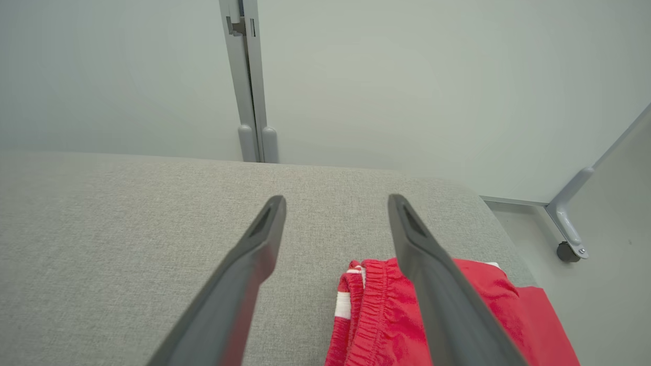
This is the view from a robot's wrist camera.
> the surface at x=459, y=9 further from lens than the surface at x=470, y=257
Yes.
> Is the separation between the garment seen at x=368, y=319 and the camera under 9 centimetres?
No.
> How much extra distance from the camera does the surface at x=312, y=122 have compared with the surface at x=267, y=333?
48.2 centimetres.
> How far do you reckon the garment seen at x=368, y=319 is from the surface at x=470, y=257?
20.4 centimetres.
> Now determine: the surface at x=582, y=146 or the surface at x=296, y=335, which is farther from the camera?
The surface at x=582, y=146.
